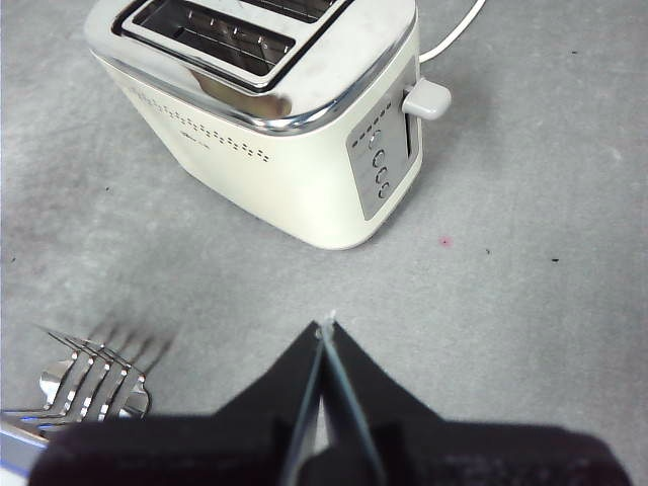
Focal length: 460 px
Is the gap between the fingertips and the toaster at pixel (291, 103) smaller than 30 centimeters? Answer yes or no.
yes
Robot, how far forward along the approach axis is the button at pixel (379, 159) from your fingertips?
roughly 22.5 centimeters
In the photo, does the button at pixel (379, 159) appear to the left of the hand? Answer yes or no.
no
